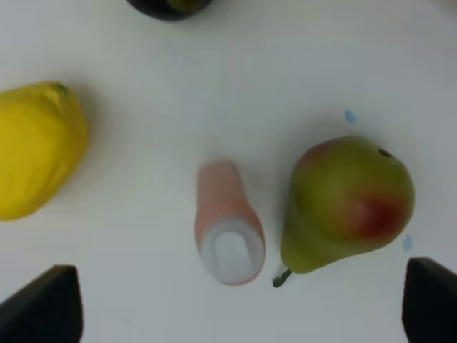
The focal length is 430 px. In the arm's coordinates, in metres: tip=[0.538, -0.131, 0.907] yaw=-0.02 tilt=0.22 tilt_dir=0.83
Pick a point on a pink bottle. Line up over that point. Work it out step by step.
Pink bottle: pixel (229, 232)
Where the gripper would land: (195, 161)
Error right in the picture ≈ 0.006 m
Error up in the picture ≈ -0.011 m
Picture right, in the arm's axes = (cos(yaw), sin(yaw)) = (cos(-0.02), sin(-0.02)) = (1.000, -0.020)
Picture up, in the arm's axes = (-sin(yaw), cos(yaw)) = (0.020, 1.000)
Move = error right × picture right + error up × picture up = 0.006 × (1.000, -0.020) + (-0.011) × (0.020, 1.000) = (0.006, -0.011) m
Goal = tip + move = (0.538, -0.131) + (0.006, -0.011) = (0.544, -0.142) m
Length of the move = √(0.006² + (-0.011)²) = 0.013 m
Already lined up (within 0.02 m)? 0.013 < 0.02, so yes
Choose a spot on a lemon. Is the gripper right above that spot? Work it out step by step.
Lemon: pixel (43, 126)
Where the gripper would land: (195, 161)
Error right in the picture ≈ -0.081 m
Error up in the picture ≈ 0.031 m
Picture right, in the arm's axes = (cos(yaw), sin(yaw)) = (cos(-0.02), sin(-0.02)) = (1.000, -0.020)
Picture up, in the arm's axes = (-sin(yaw), cos(yaw)) = (0.020, 1.000)
Move = error right × picture right + error up × picture up = -0.081 × (1.000, -0.020) + 0.031 × (0.020, 1.000) = (-0.080, 0.033) m
Goal = tip + move = (0.538, -0.131) + (-0.080, 0.033) = (0.458, -0.098) m
Length of the move = √((-0.080)² + 0.033²) = 0.087 m
Lined up (within 0.02 m)? 0.087 ≥ 0.02, so no
